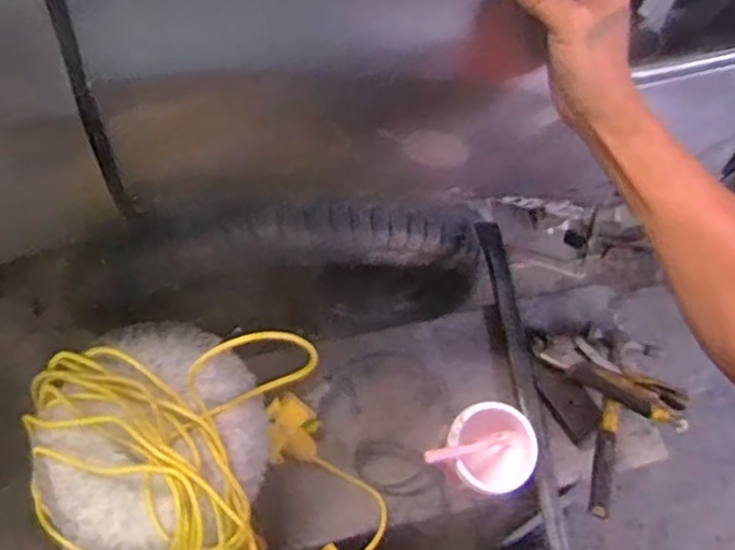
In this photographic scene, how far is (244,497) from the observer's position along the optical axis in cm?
69.6

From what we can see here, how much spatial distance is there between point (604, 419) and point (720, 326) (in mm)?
449

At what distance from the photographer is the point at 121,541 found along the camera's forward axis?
700 mm

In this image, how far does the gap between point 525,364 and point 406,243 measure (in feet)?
0.745

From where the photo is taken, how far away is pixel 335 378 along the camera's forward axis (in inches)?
34.53

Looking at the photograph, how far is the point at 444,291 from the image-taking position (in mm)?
1320

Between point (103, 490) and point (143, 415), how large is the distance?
8.8 centimetres

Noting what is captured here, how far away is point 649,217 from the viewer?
0.479 metres

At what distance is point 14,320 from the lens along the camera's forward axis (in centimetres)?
151.1

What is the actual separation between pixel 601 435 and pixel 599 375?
75 millimetres

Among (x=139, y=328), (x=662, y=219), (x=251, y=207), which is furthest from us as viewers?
(x=251, y=207)

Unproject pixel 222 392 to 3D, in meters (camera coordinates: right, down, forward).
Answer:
(-0.151, 0.123, 0.724)

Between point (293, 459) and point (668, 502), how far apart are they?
3.069 feet

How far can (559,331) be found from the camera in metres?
0.928

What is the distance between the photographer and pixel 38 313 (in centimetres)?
154.6

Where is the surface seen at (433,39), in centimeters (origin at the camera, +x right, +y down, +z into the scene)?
(5.4, -19.4, 57.0)

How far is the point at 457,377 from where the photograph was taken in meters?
0.910

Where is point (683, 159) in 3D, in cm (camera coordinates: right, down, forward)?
(21.3, -7.8, 46.6)

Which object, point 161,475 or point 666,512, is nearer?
point 161,475

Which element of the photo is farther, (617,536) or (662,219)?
(617,536)

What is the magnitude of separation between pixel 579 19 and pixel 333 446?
22.56 inches

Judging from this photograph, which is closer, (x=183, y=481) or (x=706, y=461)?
(x=183, y=481)

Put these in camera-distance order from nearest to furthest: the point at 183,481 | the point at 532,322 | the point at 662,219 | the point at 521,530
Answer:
the point at 662,219 < the point at 183,481 < the point at 532,322 < the point at 521,530
